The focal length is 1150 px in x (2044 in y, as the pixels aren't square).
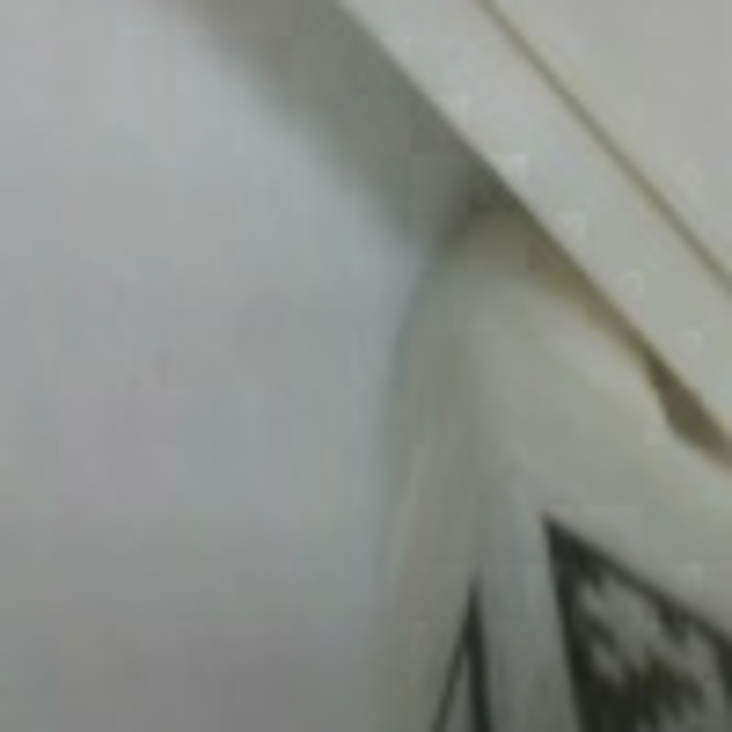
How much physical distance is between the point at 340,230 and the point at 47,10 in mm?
35

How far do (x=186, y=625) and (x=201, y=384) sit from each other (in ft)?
0.061

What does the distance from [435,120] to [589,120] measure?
0.030 metres

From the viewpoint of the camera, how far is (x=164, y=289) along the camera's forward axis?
143 millimetres

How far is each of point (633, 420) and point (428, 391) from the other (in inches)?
0.91

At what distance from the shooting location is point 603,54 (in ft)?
0.364

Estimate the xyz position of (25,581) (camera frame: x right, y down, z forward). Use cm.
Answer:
(-4.1, 1.5, 15.1)

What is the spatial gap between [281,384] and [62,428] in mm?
26

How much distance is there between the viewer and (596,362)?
0.120m

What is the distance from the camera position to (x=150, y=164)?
0.140 metres

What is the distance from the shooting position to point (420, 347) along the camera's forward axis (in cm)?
13.6

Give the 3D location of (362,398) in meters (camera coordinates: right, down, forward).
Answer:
(0.000, 0.002, 0.146)

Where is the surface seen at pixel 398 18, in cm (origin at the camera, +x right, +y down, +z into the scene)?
(0.3, -1.9, 11.0)

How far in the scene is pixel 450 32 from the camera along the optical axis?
0.111 m

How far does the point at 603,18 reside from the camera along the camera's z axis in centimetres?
11.0

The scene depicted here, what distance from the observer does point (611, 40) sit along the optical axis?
4.36 inches

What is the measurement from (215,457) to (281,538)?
0.39 inches

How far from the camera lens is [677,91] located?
0.366 ft
